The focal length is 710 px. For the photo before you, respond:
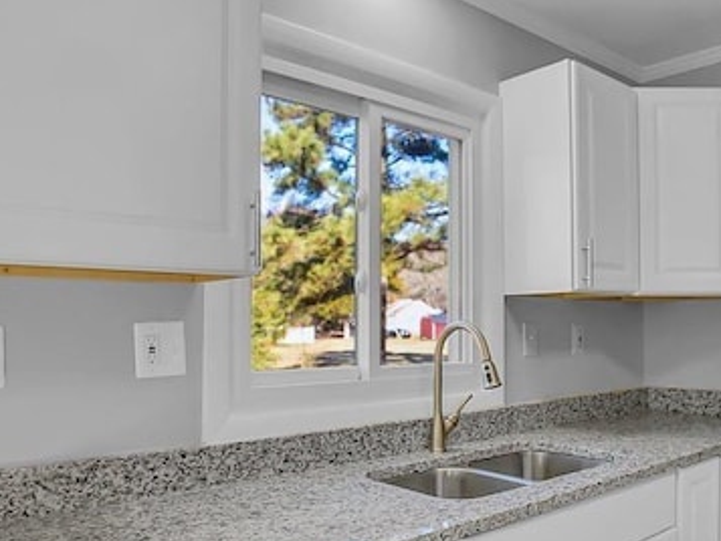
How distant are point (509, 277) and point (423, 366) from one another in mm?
465

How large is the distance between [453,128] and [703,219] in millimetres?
979

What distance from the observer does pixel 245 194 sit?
1480 mm

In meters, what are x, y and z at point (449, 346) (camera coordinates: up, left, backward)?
(-0.27, -0.31, -2.47)

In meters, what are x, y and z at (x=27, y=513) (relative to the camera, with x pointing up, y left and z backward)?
(-0.49, 0.66, -1.48)

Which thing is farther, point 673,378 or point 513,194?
point 673,378

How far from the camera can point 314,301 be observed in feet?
6.95

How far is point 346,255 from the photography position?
219cm

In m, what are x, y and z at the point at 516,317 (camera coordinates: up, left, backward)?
(-0.17, -0.57, -2.56)

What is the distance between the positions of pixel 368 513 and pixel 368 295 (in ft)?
2.87

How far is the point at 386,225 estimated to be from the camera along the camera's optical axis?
2.32 metres

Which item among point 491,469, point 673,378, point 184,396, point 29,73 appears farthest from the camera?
point 673,378

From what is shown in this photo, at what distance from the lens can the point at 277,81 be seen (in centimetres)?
206

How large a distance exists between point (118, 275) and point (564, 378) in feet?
5.93

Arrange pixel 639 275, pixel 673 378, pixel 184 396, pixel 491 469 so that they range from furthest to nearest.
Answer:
pixel 673 378 > pixel 639 275 > pixel 491 469 > pixel 184 396

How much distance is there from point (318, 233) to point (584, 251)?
0.89 m

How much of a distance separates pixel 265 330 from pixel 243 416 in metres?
0.27

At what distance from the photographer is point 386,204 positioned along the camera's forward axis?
2322 mm

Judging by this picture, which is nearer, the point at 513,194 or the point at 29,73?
the point at 29,73

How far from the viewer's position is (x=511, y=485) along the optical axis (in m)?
1.92

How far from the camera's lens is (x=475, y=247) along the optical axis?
2.49 meters

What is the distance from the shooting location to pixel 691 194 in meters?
2.52

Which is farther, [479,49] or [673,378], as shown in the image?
[673,378]
